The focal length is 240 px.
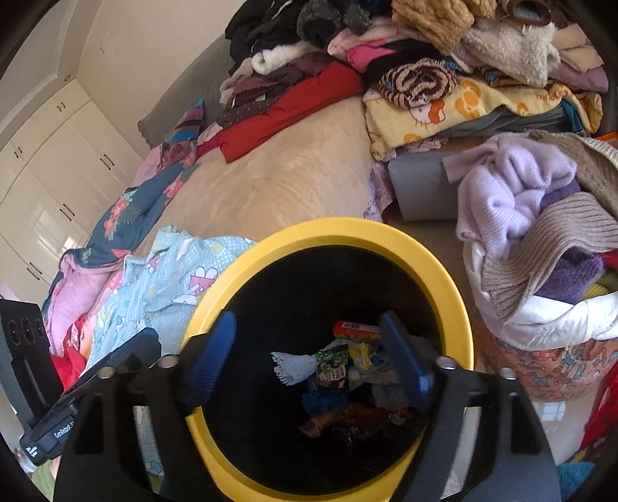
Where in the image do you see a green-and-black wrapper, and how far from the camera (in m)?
[331, 368], 0.321 m

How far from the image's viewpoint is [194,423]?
0.161 m

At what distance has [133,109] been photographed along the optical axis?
5.581ft

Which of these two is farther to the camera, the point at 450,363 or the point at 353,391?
the point at 353,391

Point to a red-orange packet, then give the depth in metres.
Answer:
(357, 329), 0.320 metres

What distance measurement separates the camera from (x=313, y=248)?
0.247 meters

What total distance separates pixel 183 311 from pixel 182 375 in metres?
0.285

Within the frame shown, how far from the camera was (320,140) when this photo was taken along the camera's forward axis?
50.2cm

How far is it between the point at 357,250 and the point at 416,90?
1.614 ft

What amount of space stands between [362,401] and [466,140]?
67.4 cm

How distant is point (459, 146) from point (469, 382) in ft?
2.201

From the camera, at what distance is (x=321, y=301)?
319mm

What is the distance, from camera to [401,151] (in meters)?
0.596

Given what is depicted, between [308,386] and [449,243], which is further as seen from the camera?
[449,243]

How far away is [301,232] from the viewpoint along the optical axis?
24.8cm

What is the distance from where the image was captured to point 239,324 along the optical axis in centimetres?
27.1

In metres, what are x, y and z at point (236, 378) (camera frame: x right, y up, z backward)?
(-0.088, -0.156, -0.256)

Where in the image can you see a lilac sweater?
(513,185)

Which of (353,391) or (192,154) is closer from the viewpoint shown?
(353,391)

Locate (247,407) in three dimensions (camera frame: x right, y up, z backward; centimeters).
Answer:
(-7.5, -19.4, -24.5)
